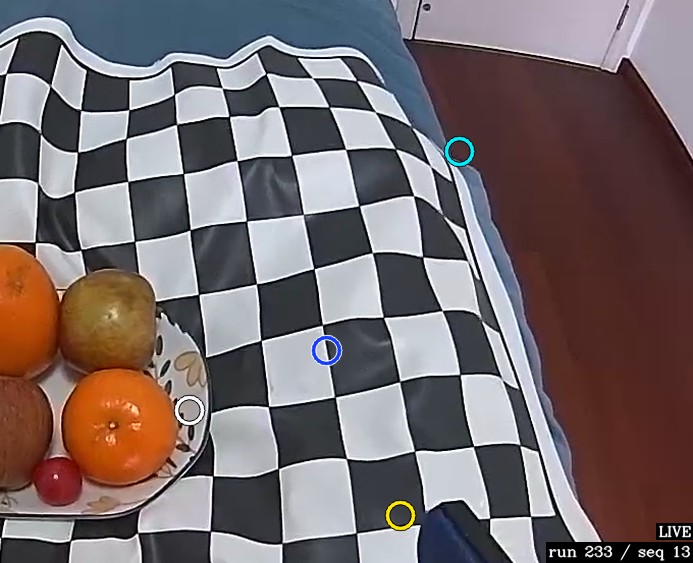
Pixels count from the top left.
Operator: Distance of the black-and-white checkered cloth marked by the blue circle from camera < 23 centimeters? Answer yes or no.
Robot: No
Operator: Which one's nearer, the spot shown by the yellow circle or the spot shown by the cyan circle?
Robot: Between the spot shown by the cyan circle and the spot shown by the yellow circle, the nearer to the camera turns out to be the spot shown by the yellow circle.
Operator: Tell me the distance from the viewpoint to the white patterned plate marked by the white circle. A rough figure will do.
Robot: The distance from the camera to the white patterned plate marked by the white circle is 34 centimeters.
